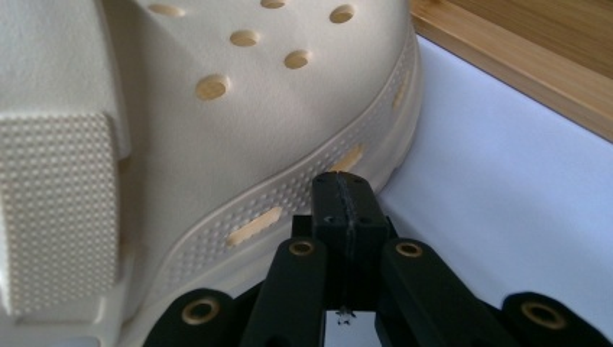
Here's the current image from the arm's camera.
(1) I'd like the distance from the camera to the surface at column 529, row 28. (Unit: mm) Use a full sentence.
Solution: The camera sees the surface at column 529, row 28 at a depth of 159 mm.
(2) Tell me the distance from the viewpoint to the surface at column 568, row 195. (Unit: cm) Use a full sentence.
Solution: The surface at column 568, row 195 lies at roughly 12.3 cm from the camera.
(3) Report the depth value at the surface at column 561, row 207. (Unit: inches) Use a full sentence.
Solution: The estimated depth of the surface at column 561, row 207 from the camera is 4.8 in.
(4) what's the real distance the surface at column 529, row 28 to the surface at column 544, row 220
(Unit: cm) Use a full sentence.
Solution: As the crow flies, the surface at column 529, row 28 to the surface at column 544, row 220 is 10.2 cm.
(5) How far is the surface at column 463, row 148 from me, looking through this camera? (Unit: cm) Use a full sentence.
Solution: In camera coordinates, the surface at column 463, row 148 has a depth of 13.8 cm.
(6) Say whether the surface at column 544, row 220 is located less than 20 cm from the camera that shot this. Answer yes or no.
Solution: yes
